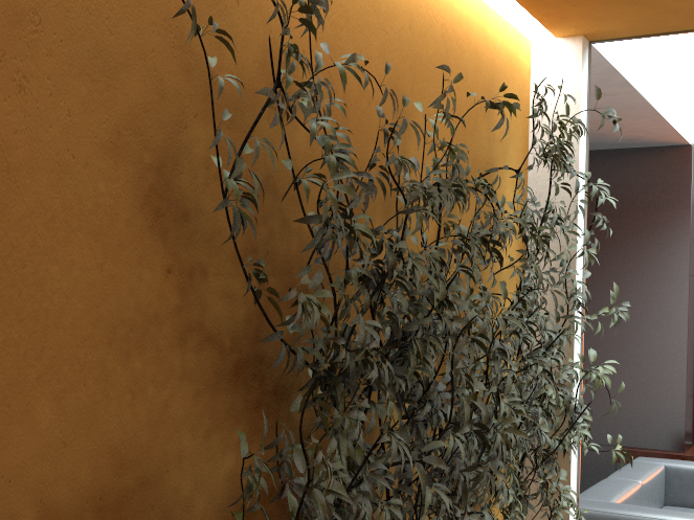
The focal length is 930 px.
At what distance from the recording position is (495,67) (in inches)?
163

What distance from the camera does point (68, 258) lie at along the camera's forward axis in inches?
76.0

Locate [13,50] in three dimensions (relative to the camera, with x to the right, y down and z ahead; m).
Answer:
(-0.64, -0.40, 1.81)

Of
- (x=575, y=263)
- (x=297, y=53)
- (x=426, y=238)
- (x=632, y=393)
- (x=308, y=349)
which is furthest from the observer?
(x=632, y=393)

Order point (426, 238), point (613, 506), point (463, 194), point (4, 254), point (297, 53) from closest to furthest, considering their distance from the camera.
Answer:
point (4, 254)
point (297, 53)
point (463, 194)
point (426, 238)
point (613, 506)

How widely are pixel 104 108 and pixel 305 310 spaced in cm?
62

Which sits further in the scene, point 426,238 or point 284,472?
point 426,238

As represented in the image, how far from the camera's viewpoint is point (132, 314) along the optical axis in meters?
2.10

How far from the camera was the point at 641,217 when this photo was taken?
7.40 meters

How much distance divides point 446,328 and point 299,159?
25.8 inches

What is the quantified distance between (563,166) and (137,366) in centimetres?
231

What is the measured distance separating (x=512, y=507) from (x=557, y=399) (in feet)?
1.65

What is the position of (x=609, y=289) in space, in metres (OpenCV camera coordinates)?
(2.12, 0.24, 7.48)

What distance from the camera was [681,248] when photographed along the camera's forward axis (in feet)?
23.7

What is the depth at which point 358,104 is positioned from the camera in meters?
3.03

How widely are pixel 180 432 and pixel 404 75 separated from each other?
5.42ft

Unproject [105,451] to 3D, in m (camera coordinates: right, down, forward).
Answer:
(-0.53, 0.42, 2.01)

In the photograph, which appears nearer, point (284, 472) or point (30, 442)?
point (30, 442)

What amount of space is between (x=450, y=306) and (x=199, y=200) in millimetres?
855

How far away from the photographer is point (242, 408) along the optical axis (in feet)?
8.09

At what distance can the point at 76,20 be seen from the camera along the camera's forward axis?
1959 millimetres

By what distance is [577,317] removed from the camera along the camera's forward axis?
4.11m

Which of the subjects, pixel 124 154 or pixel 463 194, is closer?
pixel 124 154
